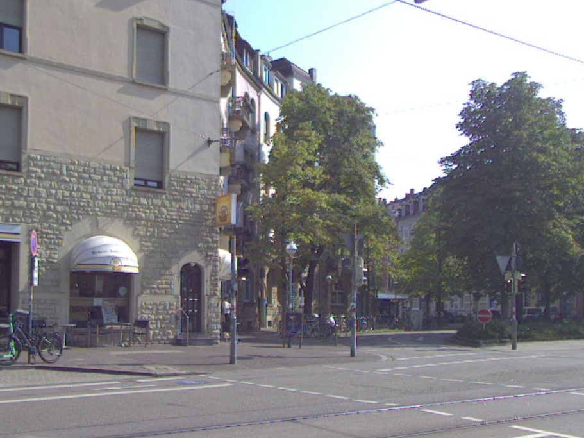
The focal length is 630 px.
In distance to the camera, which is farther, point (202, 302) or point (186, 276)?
point (186, 276)

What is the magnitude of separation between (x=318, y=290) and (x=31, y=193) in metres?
34.1

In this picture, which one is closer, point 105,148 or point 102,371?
point 102,371

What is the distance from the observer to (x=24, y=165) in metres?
18.5

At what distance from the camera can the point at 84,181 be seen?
19752 mm

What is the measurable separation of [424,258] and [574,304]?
73.0 feet

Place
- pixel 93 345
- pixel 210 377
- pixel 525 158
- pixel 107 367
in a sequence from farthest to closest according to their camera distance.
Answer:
pixel 525 158 → pixel 93 345 → pixel 107 367 → pixel 210 377

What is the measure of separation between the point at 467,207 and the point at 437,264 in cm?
1987

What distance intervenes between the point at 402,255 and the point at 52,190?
42408 millimetres

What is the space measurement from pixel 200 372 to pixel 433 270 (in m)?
42.8

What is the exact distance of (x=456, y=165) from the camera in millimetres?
33260

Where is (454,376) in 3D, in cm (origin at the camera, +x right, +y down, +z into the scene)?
(337, 321, 1374)

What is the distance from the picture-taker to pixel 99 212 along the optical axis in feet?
65.5

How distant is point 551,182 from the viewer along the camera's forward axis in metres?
34.0

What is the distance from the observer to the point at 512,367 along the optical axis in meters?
15.9

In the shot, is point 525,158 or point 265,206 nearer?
point 265,206

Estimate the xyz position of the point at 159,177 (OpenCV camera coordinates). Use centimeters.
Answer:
(-462, -139, 2170)

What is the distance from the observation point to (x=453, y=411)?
8782 millimetres

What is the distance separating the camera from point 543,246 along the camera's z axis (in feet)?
115

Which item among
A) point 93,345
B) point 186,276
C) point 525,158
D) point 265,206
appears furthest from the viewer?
point 525,158

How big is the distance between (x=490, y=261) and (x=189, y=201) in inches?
723

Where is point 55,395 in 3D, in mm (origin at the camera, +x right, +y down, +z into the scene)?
(-3904, 2795, 9798)

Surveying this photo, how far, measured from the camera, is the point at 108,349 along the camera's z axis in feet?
56.2
